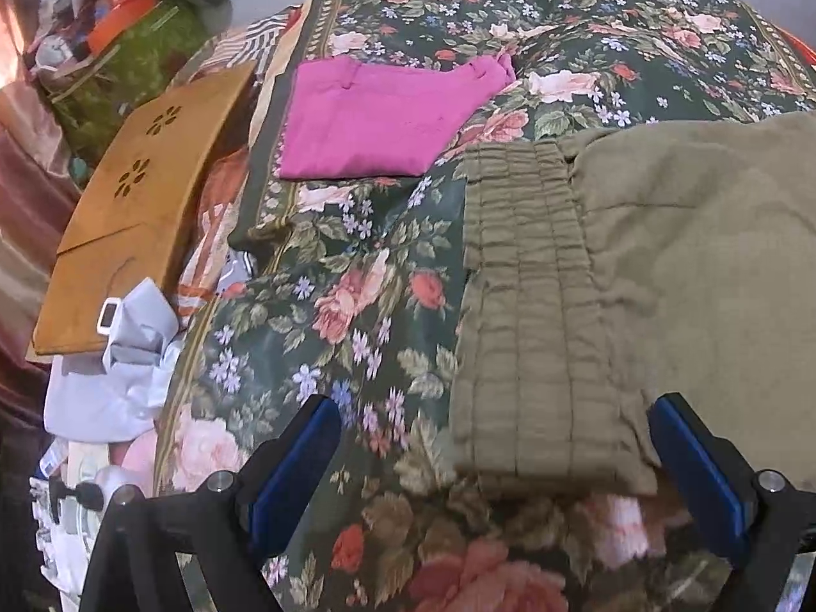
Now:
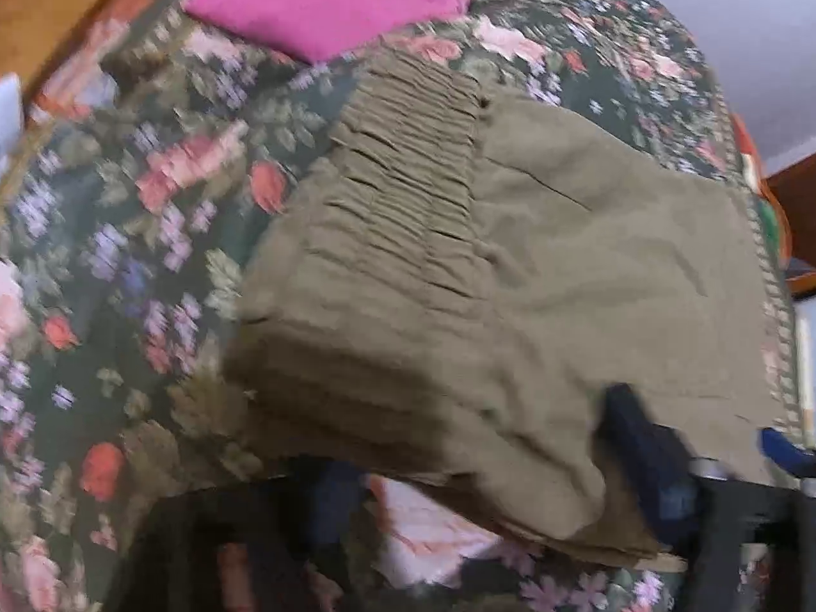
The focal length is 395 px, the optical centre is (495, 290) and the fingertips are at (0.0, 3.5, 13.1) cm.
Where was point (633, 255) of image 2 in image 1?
[745, 228]
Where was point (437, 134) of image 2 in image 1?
[544, 211]
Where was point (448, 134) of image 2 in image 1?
[553, 205]
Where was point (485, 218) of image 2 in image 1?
[606, 267]
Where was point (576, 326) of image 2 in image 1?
[709, 327]
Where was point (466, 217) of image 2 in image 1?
[591, 276]
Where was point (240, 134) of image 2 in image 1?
[385, 258]
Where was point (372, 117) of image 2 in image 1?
[489, 224]
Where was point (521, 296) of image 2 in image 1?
[655, 321]
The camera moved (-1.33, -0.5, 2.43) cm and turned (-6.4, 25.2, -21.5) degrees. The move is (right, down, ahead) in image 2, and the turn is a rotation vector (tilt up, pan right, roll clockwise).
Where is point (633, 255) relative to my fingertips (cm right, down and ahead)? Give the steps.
Match in image 1: (745, 228)
Lens distortion: too large to triangulate
Estimated depth ≈ 16.9 cm
Right of the camera ≈ 6.2 cm
Down from the camera ≈ -1.6 cm
Offset = (right, down, depth) - fingertips = (6.2, -1.6, 16.9) - (0.0, 3.5, 13.1) = (6.2, -5.1, 3.8) cm
Is that point where the fingertips would close? no
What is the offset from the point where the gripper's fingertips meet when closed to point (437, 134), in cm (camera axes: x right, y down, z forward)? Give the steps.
Match in image 1: (544, 211)
Lens distortion: too large to triangulate
Estimated depth ≈ 13.4 cm
Right of the camera ≈ -2.1 cm
Down from the camera ≈ -5.6 cm
Offset = (right, down, depth) - fingertips = (-2.1, -5.6, 13.4) - (0.0, 3.5, 13.1) = (-2.1, -9.1, 0.3) cm
Is that point where the fingertips would close? no
